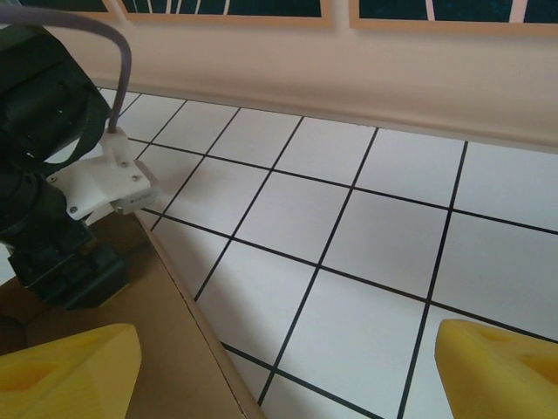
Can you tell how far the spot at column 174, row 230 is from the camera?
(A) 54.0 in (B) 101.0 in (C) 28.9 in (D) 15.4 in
D
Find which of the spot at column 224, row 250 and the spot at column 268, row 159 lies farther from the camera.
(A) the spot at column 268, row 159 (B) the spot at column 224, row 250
A
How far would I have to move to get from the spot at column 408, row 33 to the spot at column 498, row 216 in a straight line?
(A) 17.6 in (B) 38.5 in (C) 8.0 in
C
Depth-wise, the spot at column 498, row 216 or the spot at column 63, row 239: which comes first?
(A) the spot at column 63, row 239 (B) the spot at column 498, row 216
A
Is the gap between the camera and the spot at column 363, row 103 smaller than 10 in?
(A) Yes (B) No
B
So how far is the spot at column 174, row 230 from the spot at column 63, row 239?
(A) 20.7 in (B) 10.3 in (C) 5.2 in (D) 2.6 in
C
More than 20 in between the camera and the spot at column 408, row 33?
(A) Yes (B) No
B
